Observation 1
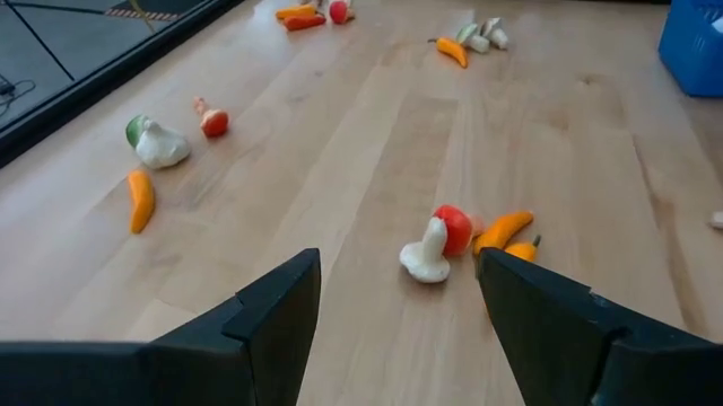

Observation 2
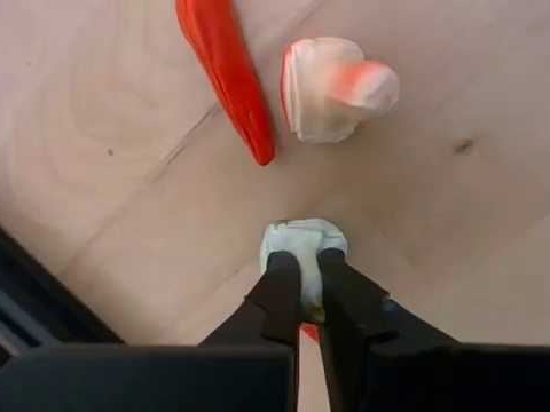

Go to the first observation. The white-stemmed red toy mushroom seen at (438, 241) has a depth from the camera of 20 centimetres.
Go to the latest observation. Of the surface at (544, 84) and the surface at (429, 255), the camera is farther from the surface at (429, 255).
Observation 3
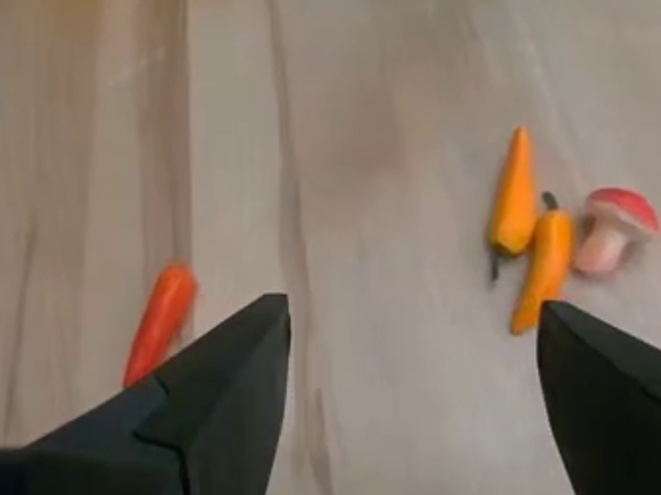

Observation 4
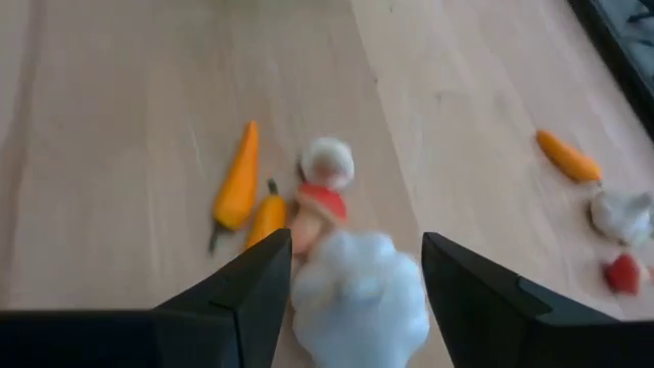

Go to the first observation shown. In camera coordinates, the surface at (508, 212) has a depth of 24 centimetres.
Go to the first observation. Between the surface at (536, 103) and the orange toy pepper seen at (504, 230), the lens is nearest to the orange toy pepper seen at (504, 230).
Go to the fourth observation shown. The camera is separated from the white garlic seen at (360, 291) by 11 centimetres.
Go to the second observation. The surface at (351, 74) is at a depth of 8 centimetres.
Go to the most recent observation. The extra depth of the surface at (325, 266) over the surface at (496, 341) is 7 centimetres.
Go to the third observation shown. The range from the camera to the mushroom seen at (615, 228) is 23 centimetres.
